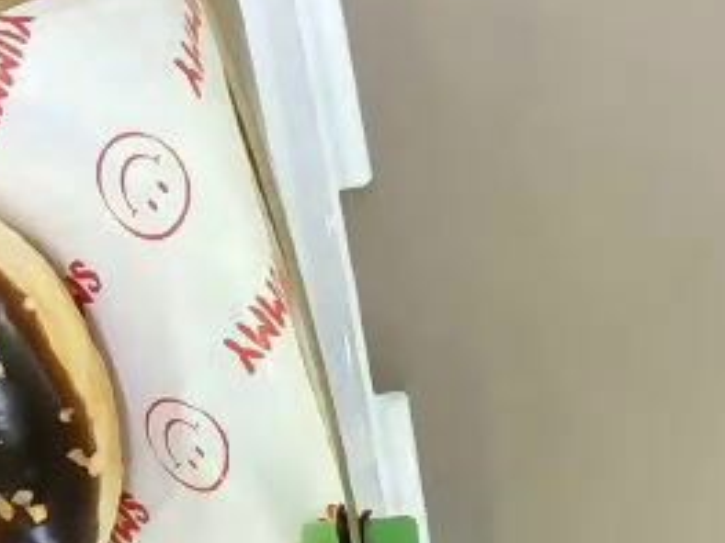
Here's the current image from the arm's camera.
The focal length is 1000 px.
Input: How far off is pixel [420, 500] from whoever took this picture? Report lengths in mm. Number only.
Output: 469
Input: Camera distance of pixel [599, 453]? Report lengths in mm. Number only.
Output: 492
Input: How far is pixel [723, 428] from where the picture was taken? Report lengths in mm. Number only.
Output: 492
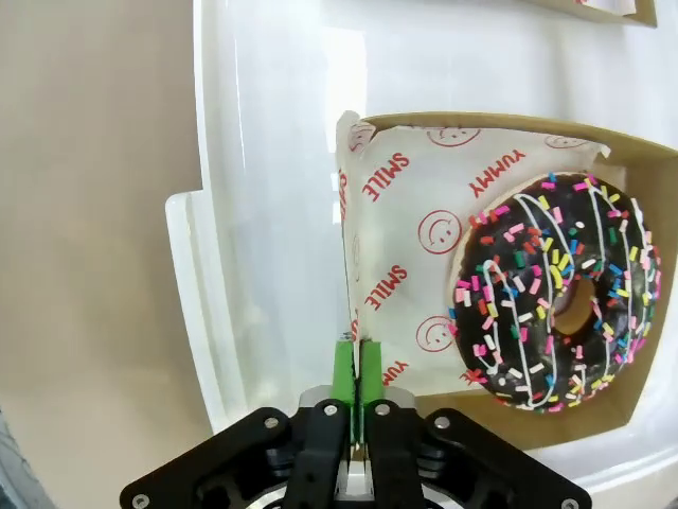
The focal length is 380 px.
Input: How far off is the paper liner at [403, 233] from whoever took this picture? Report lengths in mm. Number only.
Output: 150
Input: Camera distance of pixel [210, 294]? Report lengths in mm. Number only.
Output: 145
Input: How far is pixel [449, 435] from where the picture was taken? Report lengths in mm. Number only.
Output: 92
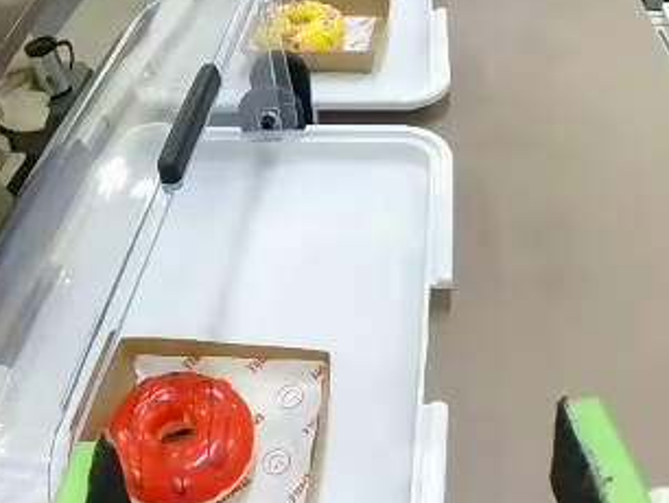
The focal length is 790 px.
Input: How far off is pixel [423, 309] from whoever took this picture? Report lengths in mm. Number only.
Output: 534
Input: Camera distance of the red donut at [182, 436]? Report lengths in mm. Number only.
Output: 458
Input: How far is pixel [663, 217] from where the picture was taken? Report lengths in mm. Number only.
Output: 607
